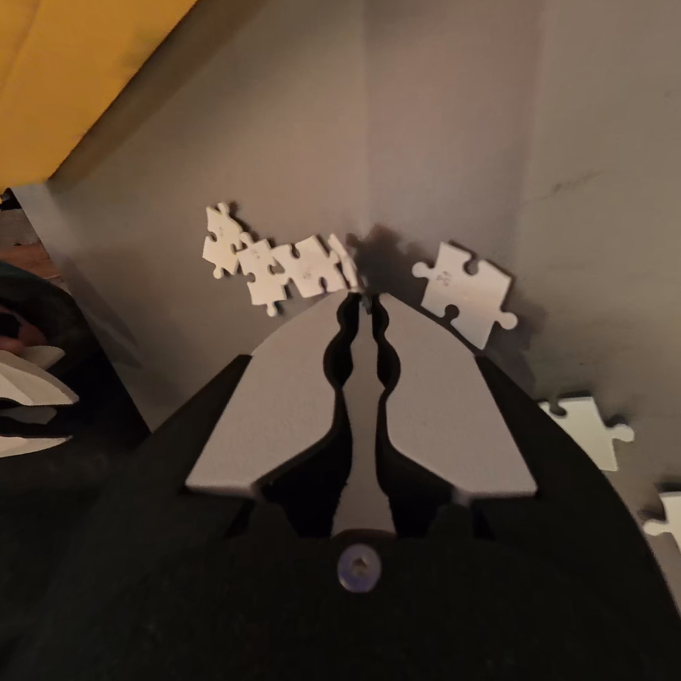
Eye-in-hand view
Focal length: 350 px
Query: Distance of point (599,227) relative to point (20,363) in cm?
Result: About 31.8cm
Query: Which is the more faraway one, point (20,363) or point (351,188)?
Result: Point (20,363)
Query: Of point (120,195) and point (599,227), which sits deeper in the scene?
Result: Point (120,195)
